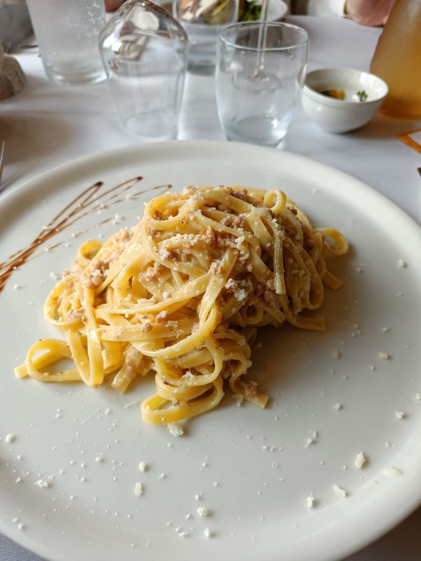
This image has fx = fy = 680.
The estimated length of the glass rim near (266, 24) is 0.08 meters.
The real-world width of the water glass with condensation near (259, 80) is close to 0.07 meters.
The small white bowl near (345, 106) has a width of 0.07 meters.
The water glass with condensation near (259, 80) and the small white bowl near (345, 106) are 0.08 meters apart.
